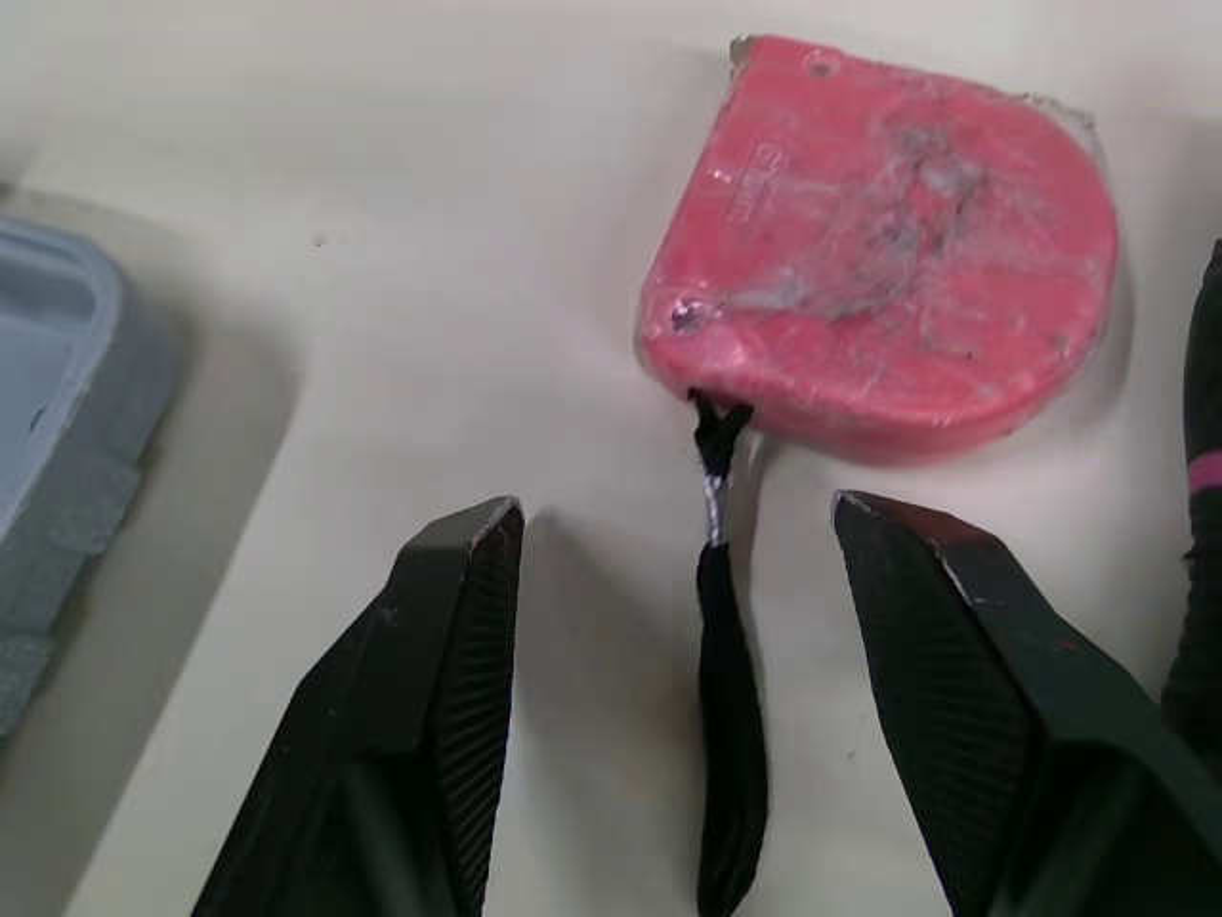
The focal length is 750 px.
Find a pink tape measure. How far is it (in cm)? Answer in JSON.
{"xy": [890, 239], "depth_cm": 10.1}
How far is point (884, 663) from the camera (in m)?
0.091
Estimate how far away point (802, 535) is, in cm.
10.3
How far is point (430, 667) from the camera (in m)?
0.065
